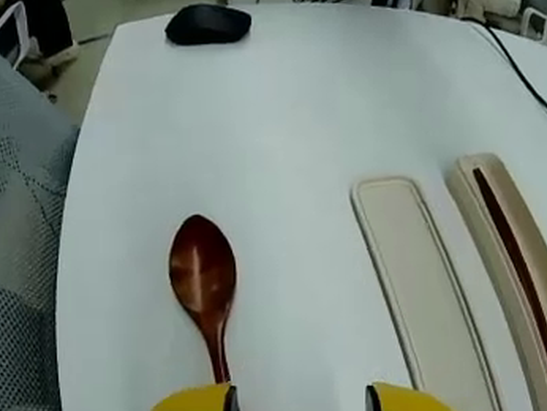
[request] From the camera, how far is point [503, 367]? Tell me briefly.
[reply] Its depth is about 6.6 in.
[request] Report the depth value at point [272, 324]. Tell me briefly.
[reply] Somewhere near 7.3 in.
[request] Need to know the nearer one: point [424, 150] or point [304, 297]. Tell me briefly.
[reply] Point [304, 297] is closest.
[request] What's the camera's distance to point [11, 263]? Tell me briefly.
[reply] Looks like 7.2 in.
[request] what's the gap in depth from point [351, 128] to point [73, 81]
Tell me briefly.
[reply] 48.8 in.
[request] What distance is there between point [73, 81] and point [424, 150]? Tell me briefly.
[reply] I get 73.7 in.
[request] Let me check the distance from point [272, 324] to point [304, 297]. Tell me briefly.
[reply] They're about 1.0 in apart.
